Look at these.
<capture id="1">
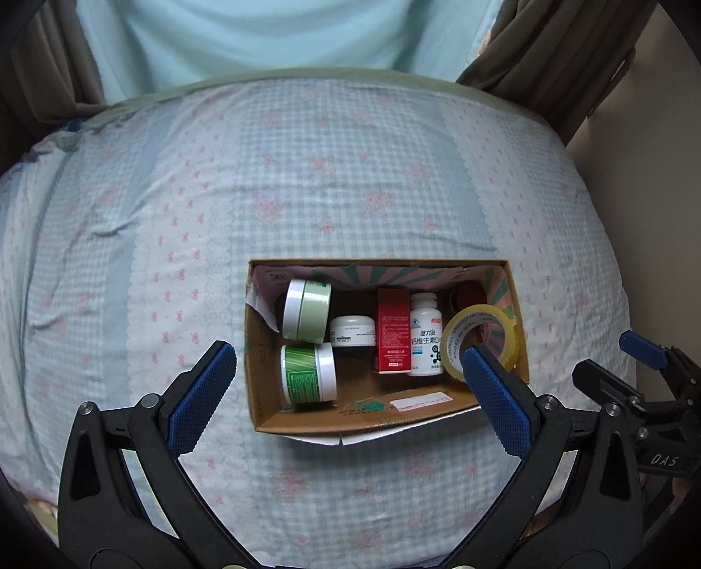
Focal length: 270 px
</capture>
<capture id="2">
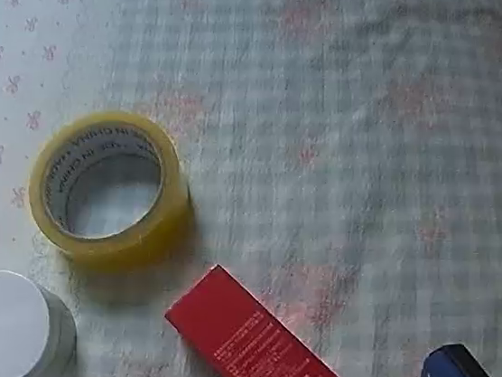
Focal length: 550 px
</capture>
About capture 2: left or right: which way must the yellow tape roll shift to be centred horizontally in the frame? Right
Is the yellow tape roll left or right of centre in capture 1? Right
